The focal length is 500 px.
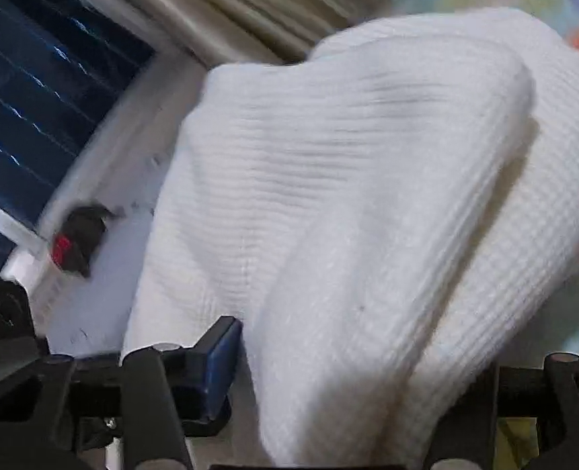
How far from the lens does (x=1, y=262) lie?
1.18 metres

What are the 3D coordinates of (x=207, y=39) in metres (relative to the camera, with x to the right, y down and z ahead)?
(-0.203, -0.477, 1.164)

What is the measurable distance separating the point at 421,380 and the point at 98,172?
130.7 cm

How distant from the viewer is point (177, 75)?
136.5cm

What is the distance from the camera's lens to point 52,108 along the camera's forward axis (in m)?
1.43

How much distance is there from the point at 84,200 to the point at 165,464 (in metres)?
1.28

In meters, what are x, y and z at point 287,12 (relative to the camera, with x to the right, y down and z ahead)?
(-0.007, -0.583, 1.235)

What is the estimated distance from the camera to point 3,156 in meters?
1.32

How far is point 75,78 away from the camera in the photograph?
1489 millimetres

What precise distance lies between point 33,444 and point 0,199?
1.46m

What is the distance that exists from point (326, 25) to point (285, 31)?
0.464ft

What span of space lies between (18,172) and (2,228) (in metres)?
0.22

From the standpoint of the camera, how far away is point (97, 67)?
152.5cm

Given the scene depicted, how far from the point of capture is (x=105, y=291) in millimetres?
895

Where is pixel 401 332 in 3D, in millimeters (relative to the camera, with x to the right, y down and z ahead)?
(18, 16, 78)

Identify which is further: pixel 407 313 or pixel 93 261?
pixel 93 261

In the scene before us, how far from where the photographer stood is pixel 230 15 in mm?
1184

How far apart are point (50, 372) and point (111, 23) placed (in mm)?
1674

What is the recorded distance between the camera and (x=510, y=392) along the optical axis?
0.280ft
